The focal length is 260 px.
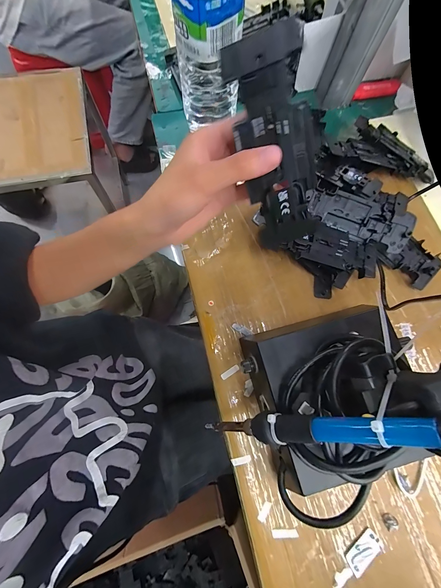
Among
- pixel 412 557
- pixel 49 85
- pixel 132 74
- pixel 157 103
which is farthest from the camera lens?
pixel 132 74

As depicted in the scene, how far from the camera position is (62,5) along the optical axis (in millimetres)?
735

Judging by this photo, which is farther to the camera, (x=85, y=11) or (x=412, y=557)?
(x=85, y=11)

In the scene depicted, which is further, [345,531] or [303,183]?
[345,531]

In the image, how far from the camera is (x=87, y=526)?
24.5 centimetres

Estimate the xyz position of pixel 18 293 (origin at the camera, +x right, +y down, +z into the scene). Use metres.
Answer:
(-0.205, -0.001, 0.259)

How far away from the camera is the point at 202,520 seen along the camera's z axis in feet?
1.841

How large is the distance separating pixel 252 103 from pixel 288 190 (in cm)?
5.8

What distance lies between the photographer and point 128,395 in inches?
15.23

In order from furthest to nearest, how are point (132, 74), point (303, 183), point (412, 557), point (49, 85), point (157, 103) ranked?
point (132, 74)
point (49, 85)
point (157, 103)
point (412, 557)
point (303, 183)

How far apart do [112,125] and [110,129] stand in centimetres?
2.1

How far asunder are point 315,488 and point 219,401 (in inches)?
4.16

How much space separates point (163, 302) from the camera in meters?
0.986

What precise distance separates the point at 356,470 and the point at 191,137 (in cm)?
25.7

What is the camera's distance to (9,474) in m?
0.216

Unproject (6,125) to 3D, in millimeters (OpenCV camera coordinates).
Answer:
(-569, -449, 678)

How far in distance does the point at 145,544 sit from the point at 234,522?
0.632 feet

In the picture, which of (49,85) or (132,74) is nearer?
(49,85)

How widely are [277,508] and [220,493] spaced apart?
463 mm

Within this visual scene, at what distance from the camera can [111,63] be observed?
902 millimetres

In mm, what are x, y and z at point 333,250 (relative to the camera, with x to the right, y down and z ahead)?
(121, -47, 274)

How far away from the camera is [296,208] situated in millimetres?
189

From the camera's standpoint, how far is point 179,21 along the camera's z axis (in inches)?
8.86
